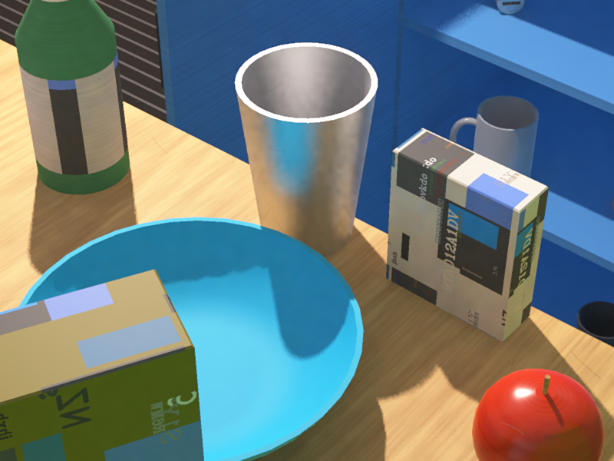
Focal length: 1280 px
Which is the more faraway one, the box at 464,233 or the spot at 377,140? spot at 377,140
Which is the more faraway one, the cup at 307,152 or the spot at 7,66? spot at 7,66
Which is the more faraway one, the spot at 162,378 or the spot at 453,414? spot at 453,414
distance from camera to the spot at 422,412 (centimeters)? A rough figure will do. Leave out the unit. 64
Estimate, in the real 3D scene, the distance from the box at 464,233 to the cup at 307,152. Use centimeters. A rough figure will do. Leave out the unit. 9
From the camera, how far is the spot at 326,392 (centimeters)? A rough figure will do. Leave out the unit. 62
the depth at the spot at 233,342 (centimeters)? A rough figure will do. Leave out the unit. 67
In three-dimensional space, how far apart are the spot at 326,392 and the spot at 7,66 (centimeters)? A rough figure will do. Leave out the unit. 39
